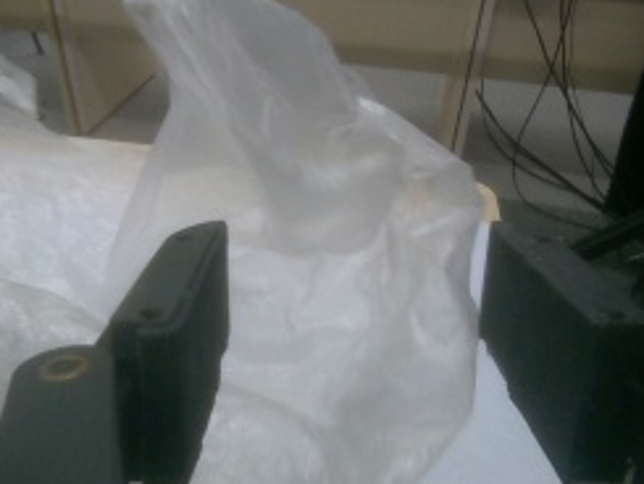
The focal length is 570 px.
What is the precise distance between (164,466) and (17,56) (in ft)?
8.981

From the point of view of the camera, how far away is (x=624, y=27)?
1.423 m

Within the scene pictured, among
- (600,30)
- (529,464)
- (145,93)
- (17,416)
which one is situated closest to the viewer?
(17,416)

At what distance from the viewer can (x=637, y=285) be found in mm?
1333

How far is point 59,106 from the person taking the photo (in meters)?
2.046

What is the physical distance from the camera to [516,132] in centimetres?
200.0

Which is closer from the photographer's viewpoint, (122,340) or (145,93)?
(122,340)

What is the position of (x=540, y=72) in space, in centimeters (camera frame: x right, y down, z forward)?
(58.0, -45.2, 152.2)

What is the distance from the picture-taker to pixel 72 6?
161.4 cm

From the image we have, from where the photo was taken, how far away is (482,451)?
27.7 centimetres

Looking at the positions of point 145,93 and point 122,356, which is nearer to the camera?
point 122,356

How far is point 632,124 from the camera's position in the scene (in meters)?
1.243

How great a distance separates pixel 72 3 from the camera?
161.0cm

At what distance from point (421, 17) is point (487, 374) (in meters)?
1.399

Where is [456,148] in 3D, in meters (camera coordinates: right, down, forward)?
(0.406, -0.285, 1.743)

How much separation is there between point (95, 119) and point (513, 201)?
55.04 inches

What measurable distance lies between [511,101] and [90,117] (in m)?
1.470
